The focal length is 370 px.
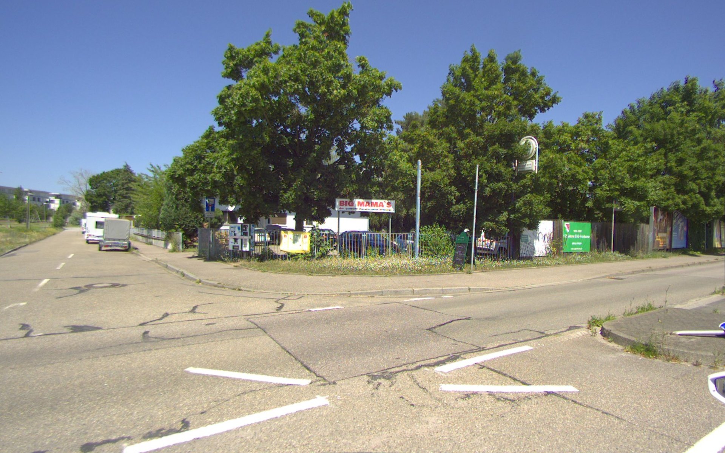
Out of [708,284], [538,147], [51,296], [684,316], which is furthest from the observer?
[538,147]

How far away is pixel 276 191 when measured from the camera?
1493cm

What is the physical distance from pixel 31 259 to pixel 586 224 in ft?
90.8

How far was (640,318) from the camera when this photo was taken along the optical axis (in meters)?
6.12

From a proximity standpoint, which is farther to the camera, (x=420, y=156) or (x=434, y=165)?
(x=420, y=156)

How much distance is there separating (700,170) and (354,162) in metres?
24.7

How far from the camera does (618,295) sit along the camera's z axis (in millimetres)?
8968

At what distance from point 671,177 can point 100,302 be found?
32836 mm

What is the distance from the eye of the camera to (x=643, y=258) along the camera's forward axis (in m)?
19.5

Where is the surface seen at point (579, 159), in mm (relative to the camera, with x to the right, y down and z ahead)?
(12904, -4010, 22365)

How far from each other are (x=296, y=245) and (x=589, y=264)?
477 inches

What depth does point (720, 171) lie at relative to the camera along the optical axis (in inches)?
1038

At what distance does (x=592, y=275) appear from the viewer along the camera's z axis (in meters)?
13.3

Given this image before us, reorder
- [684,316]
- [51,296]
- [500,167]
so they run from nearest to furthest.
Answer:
[684,316] < [51,296] < [500,167]

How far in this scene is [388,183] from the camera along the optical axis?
51.2ft

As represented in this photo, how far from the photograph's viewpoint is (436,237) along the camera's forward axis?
15.3 metres

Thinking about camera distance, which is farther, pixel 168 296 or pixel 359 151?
pixel 359 151

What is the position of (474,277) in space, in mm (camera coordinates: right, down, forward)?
(3388, 1427, 11493)

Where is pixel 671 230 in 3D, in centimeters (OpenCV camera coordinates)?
(2184, 6, 2655)

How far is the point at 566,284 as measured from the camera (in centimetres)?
1080

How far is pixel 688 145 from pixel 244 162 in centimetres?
2820

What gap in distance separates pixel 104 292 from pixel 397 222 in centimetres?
4240

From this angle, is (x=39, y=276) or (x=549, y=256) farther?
(x=549, y=256)
